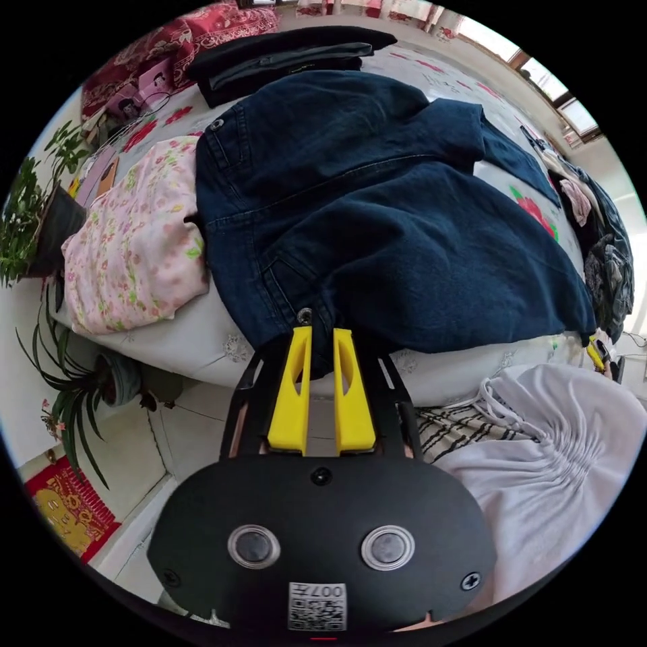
<question>Determine whether the spot at 209,426 is located at a distance greater than 2ft from the camera.
A. No
B. Yes</question>
<answer>B.</answer>
<question>Range to the spot at 209,439?
A. 2.4ft
B. 3.9ft
C. 1.5ft
D. 0.9ft</question>
<answer>B.</answer>
<question>What is the depth value of the spot at 201,458?
A. 7.5ft
B. 3.7ft</question>
<answer>B.</answer>
<question>From where this photo was taken, how far away is the spot at 177,253?
A. 1.4ft
B. 0.6ft</question>
<answer>B.</answer>
<question>Taking the spot at 216,352 as the closer one, how much farther is the spot at 321,438?
A. 2.1ft
B. 3.4ft
C. 1.3ft</question>
<answer>B.</answer>
<question>Kindly provide the distance between the spot at 197,414 and the spot at 201,458.
A. 2.7ft
B. 0.9ft
C. 1.3ft
D. 1.9ft</question>
<answer>C.</answer>
<question>Could you estimate how far the spot at 197,414 is from the camera?
A. 7.7ft
B. 4.2ft</question>
<answer>B.</answer>
